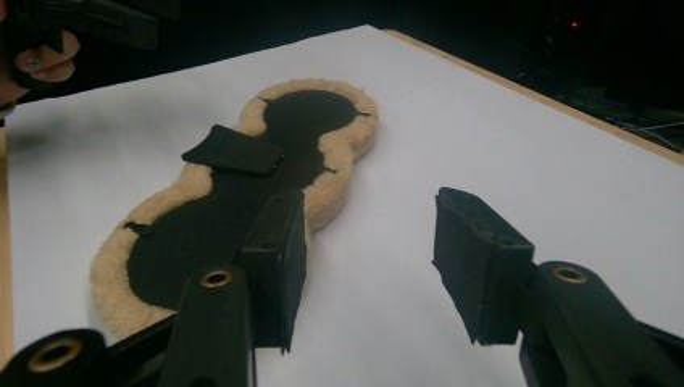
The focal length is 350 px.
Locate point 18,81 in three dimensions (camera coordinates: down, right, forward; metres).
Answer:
(-0.092, -0.266, 0.287)

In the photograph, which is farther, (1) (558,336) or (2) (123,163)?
(2) (123,163)

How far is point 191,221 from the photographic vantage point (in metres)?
0.236

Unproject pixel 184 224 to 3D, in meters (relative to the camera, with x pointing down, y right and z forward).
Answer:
(0.021, -0.105, 0.234)

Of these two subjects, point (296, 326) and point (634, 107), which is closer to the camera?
point (296, 326)

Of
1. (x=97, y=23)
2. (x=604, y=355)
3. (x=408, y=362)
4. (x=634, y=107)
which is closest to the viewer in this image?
(x=604, y=355)

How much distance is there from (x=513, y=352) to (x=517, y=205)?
0.126 metres

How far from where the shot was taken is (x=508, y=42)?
147.1 centimetres

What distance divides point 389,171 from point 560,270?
0.812 feet

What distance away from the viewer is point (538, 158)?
13.02 inches

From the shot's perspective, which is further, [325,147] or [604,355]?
[325,147]

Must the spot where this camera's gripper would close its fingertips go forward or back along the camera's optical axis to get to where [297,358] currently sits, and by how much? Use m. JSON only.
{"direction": "forward", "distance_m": 0.081}

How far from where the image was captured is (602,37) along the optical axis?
4.085 ft

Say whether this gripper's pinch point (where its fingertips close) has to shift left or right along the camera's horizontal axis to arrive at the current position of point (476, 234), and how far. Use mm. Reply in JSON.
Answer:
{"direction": "right", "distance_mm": 20}

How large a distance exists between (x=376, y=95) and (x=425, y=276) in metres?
0.248

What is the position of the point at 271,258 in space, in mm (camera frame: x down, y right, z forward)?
(13, -14, 69)

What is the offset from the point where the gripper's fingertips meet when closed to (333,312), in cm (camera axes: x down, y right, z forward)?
(6.6, -1.4, 10.2)

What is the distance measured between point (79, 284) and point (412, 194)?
0.802 ft

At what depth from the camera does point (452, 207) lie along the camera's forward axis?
8.8 centimetres

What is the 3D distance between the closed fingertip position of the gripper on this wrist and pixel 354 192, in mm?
179

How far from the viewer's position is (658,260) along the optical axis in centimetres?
24.6

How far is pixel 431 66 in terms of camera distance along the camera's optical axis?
0.476 m

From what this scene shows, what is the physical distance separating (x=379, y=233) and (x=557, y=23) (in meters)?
1.749

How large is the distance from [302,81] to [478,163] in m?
0.199

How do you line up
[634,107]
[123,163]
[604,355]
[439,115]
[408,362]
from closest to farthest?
1. [604,355]
2. [408,362]
3. [123,163]
4. [439,115]
5. [634,107]

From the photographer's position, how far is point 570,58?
155.2cm

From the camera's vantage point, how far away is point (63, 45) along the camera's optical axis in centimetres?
28.0
